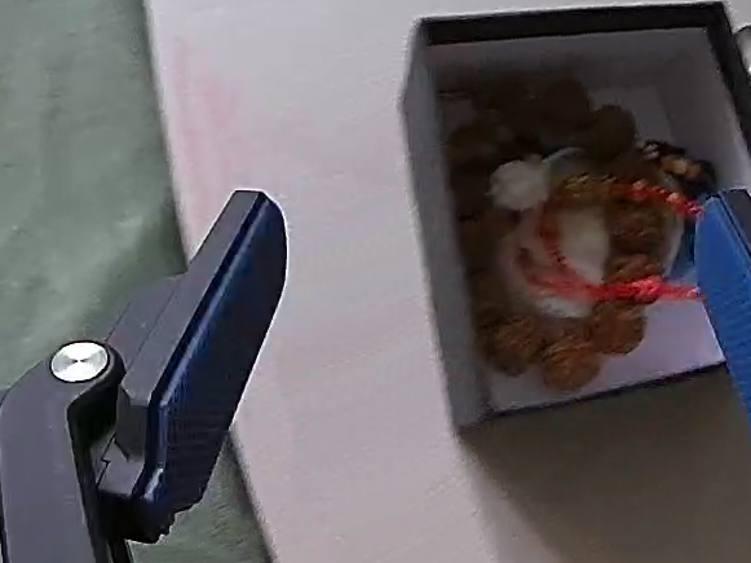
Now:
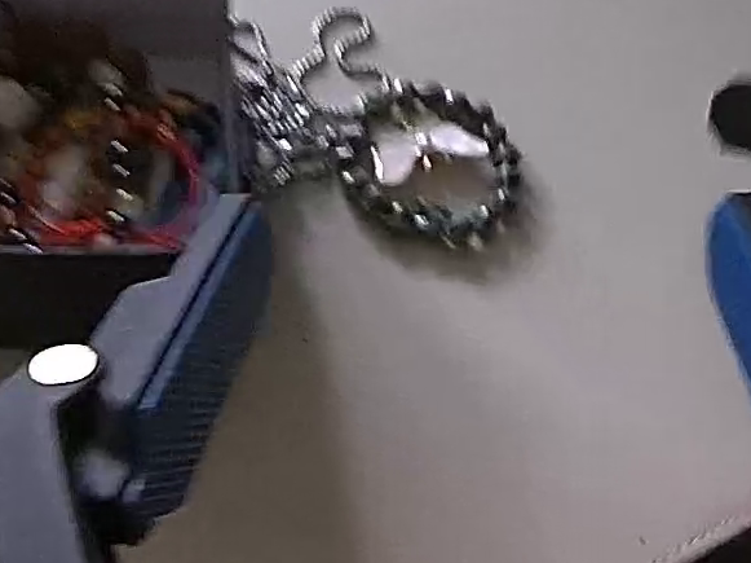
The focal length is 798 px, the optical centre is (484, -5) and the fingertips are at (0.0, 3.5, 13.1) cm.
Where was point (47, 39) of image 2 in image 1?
[525, 100]
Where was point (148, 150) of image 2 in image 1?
[659, 214]
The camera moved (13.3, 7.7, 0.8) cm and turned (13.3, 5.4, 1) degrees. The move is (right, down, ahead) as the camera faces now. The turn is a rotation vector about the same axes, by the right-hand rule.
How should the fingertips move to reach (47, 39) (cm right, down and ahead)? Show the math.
Same point in image 1: (525, 100)
Lens distortion: too large to triangulate
Depth by eye ≈ 23.1 cm
Right of the camera ≈ -14.2 cm
Down from the camera ≈ 1.4 cm
From the fingertips = (right, down, depth) - fingertips = (-14.2, 1.4, 23.1) - (0.0, 3.5, 13.1) = (-14.2, -2.1, 10.0) cm
Between the fingers? no
